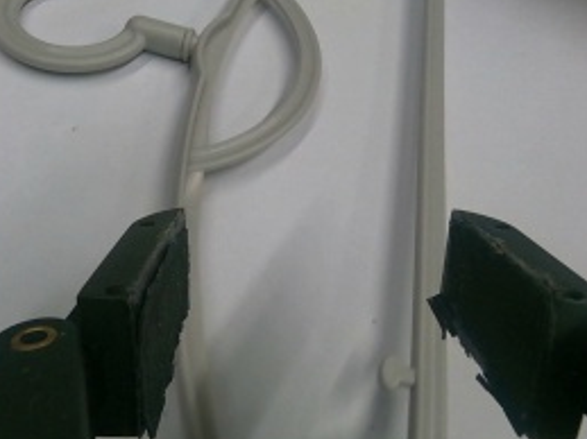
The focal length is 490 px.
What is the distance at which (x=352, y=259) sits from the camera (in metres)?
0.179

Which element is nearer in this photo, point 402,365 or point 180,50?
point 402,365

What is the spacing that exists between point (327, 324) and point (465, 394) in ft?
0.167

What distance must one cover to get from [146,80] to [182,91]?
0.61 inches

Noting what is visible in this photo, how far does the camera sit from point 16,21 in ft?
0.641

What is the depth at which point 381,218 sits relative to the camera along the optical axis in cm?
19.2

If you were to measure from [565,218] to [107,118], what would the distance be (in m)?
0.195

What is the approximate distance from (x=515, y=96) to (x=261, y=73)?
131 millimetres

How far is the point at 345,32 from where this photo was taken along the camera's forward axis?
0.806ft

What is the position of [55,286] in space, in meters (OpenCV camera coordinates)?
(-0.073, 0.021, 0.148)

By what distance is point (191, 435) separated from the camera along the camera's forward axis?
13.7cm

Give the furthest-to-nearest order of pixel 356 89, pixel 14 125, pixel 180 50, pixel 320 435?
pixel 356 89 > pixel 180 50 > pixel 14 125 > pixel 320 435

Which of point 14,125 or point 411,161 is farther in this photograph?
point 411,161

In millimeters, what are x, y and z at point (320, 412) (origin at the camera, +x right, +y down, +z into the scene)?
(8, 59, 149)

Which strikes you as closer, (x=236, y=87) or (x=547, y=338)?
(x=547, y=338)

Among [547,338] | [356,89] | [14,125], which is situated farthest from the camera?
[356,89]

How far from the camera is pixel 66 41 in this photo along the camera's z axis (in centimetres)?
20.0

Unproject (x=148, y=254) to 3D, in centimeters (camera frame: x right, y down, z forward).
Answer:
(-2.4, 0.6, 8.1)

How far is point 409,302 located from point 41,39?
0.179m

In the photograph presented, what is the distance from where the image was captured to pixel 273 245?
6.86 inches

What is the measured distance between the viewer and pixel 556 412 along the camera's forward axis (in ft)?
0.239

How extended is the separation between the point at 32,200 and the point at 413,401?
5.53 inches

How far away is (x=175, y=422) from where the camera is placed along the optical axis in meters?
0.138
